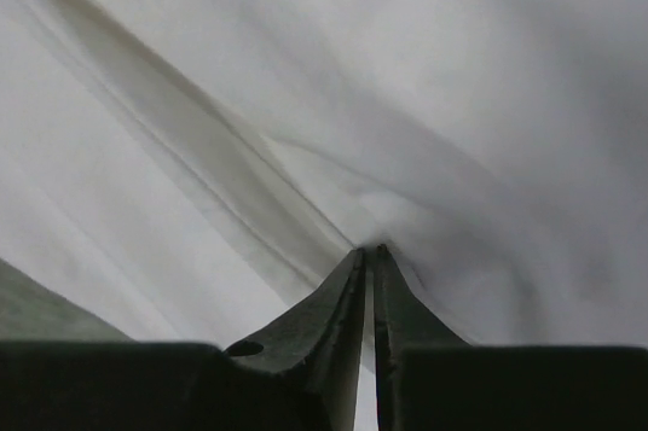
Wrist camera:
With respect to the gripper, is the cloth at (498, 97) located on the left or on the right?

right

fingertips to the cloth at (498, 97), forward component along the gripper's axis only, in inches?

0.3 inches

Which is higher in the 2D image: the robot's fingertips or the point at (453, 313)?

the robot's fingertips

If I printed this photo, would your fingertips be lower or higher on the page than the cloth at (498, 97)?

lower

